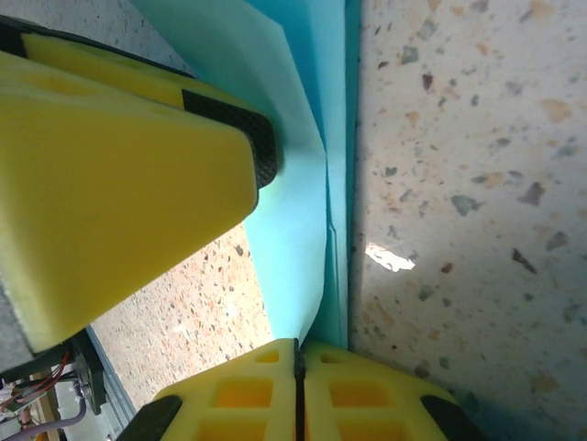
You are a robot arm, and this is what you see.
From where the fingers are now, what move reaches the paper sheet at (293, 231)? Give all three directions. left by 0.1 inches, up by 1.3 inches, forward by 0.3 inches
